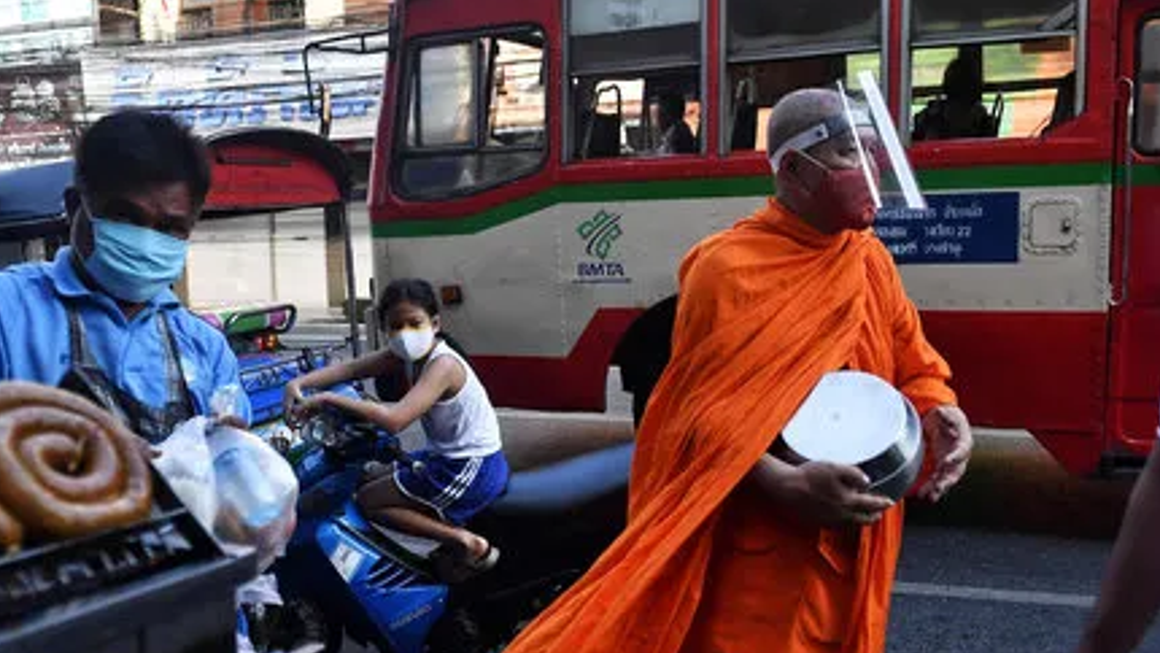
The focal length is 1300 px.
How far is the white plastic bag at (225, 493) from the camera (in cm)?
181.3
